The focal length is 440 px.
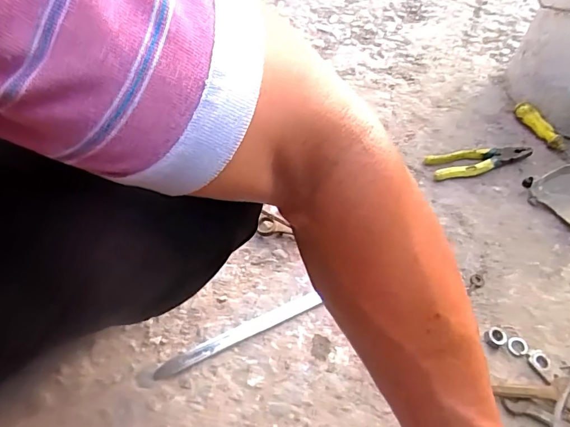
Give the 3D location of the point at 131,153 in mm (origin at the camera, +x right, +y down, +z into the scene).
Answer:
(-58, -23, 166)

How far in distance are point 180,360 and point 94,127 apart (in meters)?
0.46

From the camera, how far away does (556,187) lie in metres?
0.76

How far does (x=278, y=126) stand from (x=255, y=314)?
0.45 metres

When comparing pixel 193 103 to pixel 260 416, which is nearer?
pixel 193 103

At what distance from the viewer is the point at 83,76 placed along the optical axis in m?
0.15

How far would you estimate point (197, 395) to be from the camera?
53.8 cm

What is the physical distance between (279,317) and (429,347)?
0.39 m

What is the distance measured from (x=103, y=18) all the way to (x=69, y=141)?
1.85 inches

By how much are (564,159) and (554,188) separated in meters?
0.10

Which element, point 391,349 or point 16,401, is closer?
point 391,349

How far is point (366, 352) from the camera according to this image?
0.26m

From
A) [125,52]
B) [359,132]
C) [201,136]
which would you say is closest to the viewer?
[125,52]

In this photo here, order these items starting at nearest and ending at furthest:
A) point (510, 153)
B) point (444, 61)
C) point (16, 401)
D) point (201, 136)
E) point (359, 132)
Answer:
point (201, 136), point (359, 132), point (16, 401), point (510, 153), point (444, 61)

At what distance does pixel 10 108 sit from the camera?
0.516 feet

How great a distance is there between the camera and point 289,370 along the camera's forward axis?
563 millimetres

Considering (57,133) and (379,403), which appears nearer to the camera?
(57,133)

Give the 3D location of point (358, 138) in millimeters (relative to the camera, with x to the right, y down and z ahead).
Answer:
(34, -35, 206)

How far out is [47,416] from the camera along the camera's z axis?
514 millimetres

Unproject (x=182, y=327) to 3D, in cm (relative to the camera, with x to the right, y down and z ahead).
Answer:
(-13.7, 15.2, 58.8)

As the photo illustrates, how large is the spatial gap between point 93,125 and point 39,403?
499 mm

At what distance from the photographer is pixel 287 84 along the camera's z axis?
0.625 ft

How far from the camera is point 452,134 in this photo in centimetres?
83.8
